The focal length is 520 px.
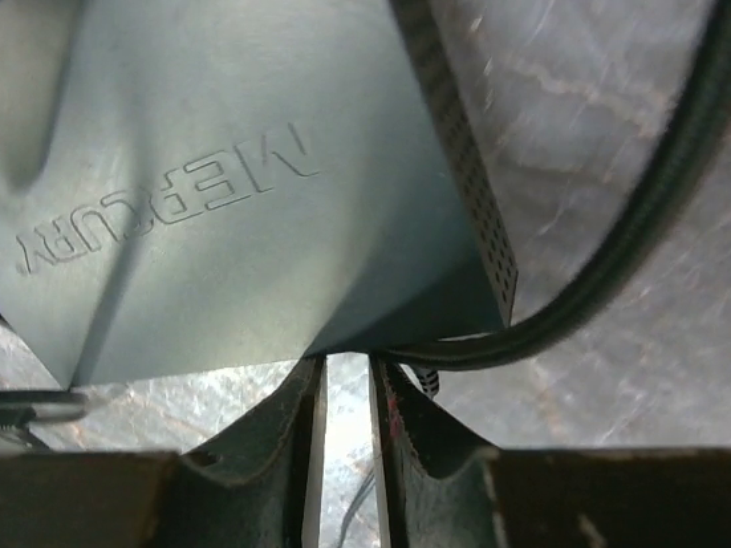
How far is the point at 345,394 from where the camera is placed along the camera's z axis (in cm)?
17.3

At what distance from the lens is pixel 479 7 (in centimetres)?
10.0

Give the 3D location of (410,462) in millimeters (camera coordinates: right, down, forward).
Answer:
(6, 26, 70)

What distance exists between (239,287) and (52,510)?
9.5 centimetres

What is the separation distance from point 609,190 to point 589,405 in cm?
6.4

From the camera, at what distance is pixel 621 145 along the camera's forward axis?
0.106 meters

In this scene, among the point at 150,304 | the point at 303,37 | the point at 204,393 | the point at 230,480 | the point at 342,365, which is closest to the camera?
the point at 230,480

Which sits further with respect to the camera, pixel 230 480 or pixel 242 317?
pixel 242 317

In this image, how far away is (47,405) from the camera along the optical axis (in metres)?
0.246

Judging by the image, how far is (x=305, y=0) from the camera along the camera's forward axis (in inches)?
3.43

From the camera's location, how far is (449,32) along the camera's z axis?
0.342ft

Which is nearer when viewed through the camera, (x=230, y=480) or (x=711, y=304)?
(x=230, y=480)

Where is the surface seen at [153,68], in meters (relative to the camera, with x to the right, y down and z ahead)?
(-0.042, -0.040, 0.101)

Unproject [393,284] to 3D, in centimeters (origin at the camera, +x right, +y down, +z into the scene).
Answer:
(0.6, 0.2, 11.0)

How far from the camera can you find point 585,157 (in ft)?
0.357

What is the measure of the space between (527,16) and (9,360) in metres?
0.257

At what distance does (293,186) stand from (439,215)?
0.098 feet

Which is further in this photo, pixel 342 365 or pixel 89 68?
pixel 342 365

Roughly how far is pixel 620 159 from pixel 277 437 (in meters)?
0.086

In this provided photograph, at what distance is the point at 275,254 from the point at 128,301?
53 mm

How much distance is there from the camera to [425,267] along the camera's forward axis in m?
0.106

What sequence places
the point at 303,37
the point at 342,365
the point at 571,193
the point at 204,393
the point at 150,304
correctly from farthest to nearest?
1. the point at 204,393
2. the point at 342,365
3. the point at 150,304
4. the point at 571,193
5. the point at 303,37

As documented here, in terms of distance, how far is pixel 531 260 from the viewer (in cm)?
12.6
